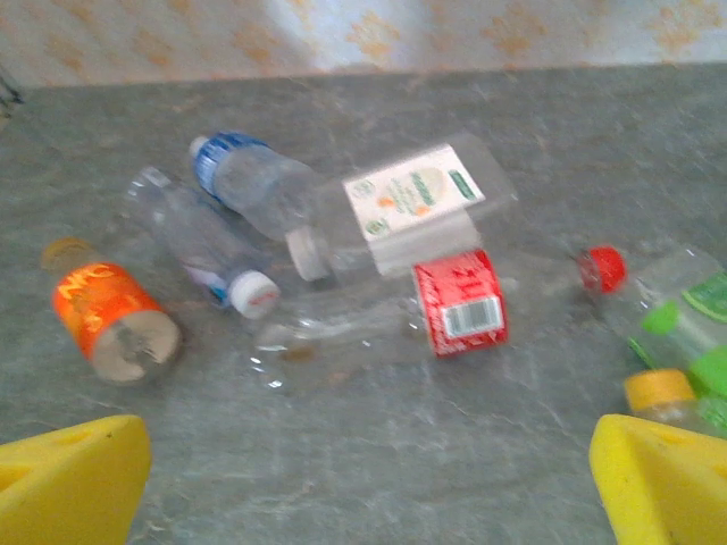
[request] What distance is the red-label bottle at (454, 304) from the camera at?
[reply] approximately 25.8 cm
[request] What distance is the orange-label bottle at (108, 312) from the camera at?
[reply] approximately 29.7 cm
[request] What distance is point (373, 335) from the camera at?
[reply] approximately 28.5 cm
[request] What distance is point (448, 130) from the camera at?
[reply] approximately 42.3 cm
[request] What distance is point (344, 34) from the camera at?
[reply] approximately 47.3 cm
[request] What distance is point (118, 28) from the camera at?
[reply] approximately 53.3 cm
